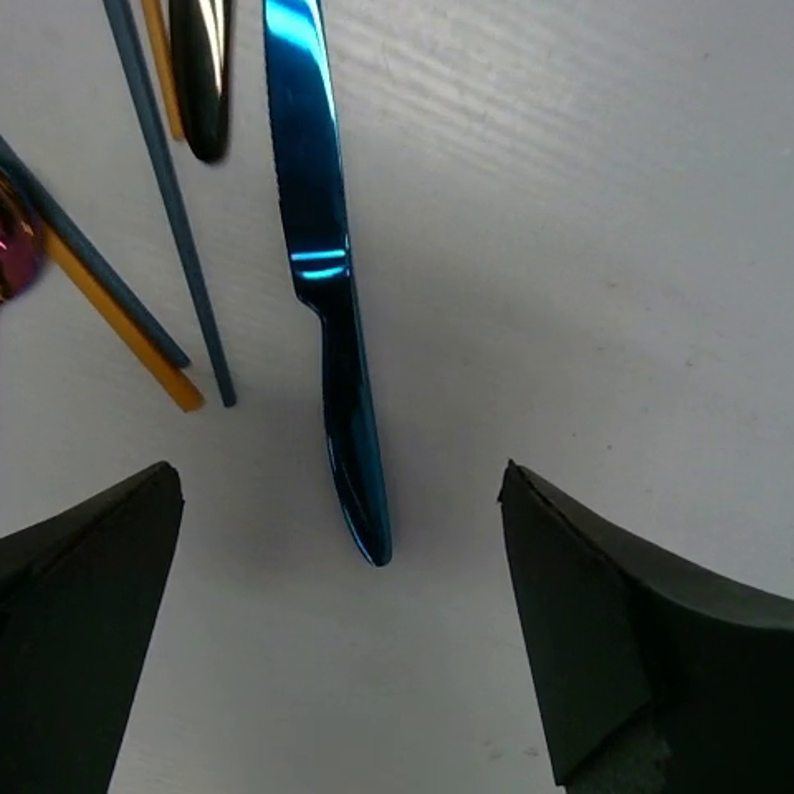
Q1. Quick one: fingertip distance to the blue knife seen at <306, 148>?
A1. ~4.0 in

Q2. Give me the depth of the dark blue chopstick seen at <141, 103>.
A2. ~7.4 in

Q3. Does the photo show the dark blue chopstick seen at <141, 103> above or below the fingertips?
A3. Above

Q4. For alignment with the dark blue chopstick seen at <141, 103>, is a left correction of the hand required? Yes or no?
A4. Yes

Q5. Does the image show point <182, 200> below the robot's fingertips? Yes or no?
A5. No

